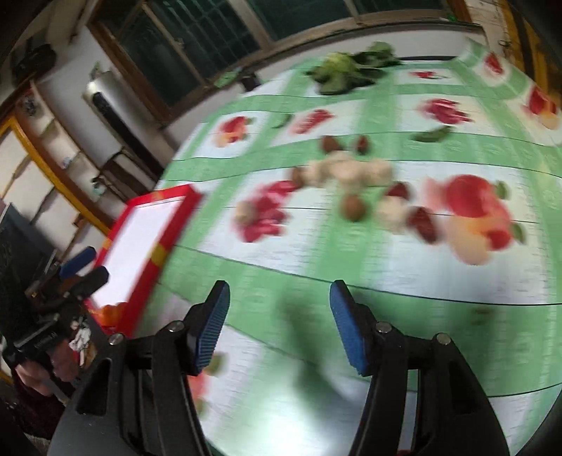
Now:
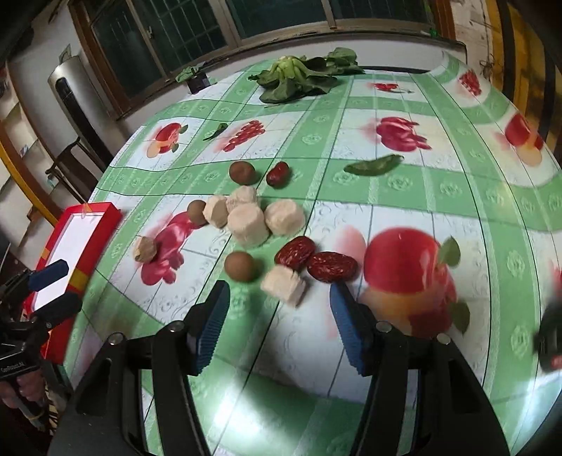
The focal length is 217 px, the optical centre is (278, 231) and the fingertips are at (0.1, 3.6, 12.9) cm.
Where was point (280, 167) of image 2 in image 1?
[361, 138]
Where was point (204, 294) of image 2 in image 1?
[317, 238]
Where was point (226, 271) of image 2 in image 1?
[340, 214]
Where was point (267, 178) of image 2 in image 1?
[353, 147]
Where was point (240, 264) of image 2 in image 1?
[354, 205]
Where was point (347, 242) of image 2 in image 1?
[428, 186]
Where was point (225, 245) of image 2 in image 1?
[329, 198]
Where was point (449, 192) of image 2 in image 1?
[493, 151]
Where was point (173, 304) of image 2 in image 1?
[285, 252]
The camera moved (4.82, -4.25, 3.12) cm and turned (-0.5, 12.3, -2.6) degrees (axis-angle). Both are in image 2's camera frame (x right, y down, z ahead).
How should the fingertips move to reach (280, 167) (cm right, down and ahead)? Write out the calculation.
Same point in image 1: (361, 138)
Lens distortion: too large to triangulate
Depth by eye ≈ 19.3 cm
Right of the camera ≈ 0.2 cm
Down from the camera ≈ -5.9 cm
Offset = (right, down, depth) - fingertips = (0.2, -5.9, 19.3) - (0.1, 3.6, 12.9) = (0.1, -9.5, 6.4) cm
Between the fingers? no
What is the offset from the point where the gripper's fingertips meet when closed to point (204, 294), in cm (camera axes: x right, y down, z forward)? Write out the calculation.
Same point in image 1: (317, 238)
Lens distortion: too large to triangulate
Depth by eye ≈ 14.9 cm
Right of the camera ≈ -5.5 cm
Down from the camera ≈ 4.7 cm
Offset = (right, down, depth) - fingertips = (-5.5, 4.7, 14.9) - (0.1, 3.6, 12.9) = (-5.6, 1.1, 2.0) cm
Between the fingers? no
